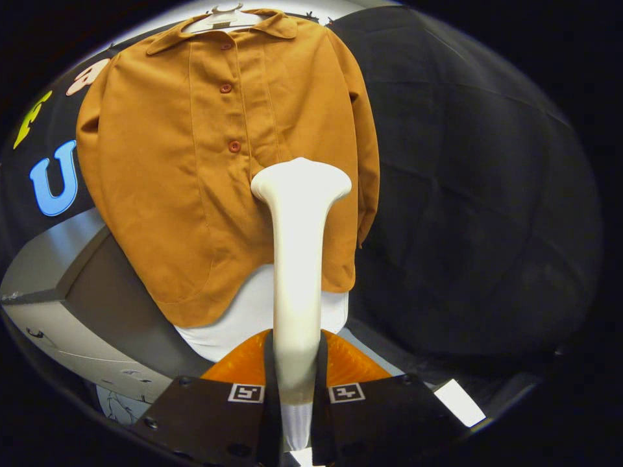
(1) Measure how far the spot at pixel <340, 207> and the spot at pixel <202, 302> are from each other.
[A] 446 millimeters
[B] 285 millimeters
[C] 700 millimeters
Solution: B
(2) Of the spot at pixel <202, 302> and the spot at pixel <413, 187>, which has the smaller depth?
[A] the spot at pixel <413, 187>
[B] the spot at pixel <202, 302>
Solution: B
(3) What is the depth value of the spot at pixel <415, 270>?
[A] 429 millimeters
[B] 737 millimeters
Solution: B
